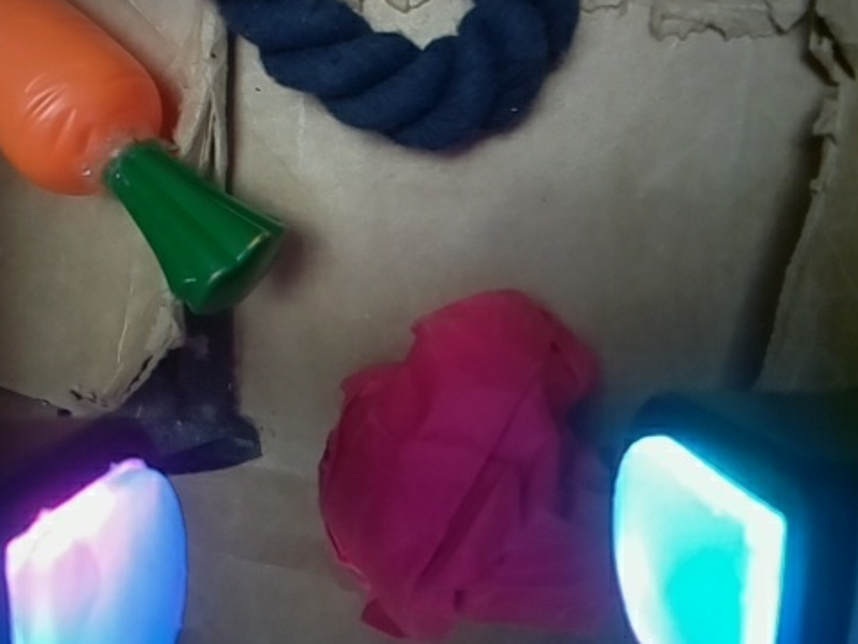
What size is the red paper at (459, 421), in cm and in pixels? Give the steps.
True size ≈ 4.8 cm
Edge pixels: (459, 301), (459, 623)
Size in the image = 623 − 301 = 322 px
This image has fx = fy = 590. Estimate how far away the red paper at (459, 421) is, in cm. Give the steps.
Distance from the camera = focal length × true size / size in the image = 590 × 4.8 / 322 = 8.8 cm
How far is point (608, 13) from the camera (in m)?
0.101
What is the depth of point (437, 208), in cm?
11.3
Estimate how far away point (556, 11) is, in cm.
8.8
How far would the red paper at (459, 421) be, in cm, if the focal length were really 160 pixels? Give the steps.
Distance from the camera = focal length × true size / size in the image = 160 × 4.8 / 322 = 2.4 cm
